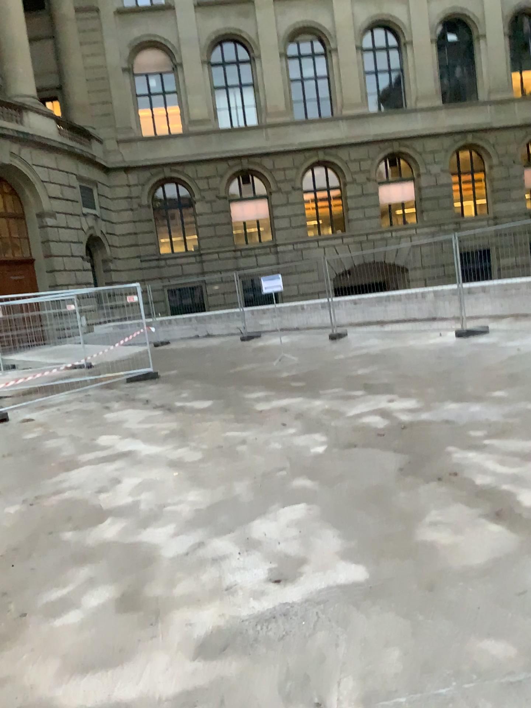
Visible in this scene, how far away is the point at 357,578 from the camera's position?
2.83 m

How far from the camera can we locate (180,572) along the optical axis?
3.14m

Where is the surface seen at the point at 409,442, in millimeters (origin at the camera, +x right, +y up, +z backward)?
(1223, -812, -4949)

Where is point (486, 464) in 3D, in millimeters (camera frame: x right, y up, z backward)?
(1578, -840, -4164)

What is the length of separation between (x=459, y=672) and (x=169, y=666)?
3.62ft

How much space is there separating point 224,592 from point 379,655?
90cm

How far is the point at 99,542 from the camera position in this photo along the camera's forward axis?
147 inches

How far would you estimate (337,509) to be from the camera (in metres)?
3.76

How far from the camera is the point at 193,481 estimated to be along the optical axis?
4.77m

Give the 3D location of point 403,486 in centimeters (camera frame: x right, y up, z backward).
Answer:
(95, -95, -399)

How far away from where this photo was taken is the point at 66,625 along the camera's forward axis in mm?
2750

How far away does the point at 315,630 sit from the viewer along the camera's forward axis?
8.02ft

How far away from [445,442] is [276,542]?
202 centimetres

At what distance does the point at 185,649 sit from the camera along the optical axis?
2.43m

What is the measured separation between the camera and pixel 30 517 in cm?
438
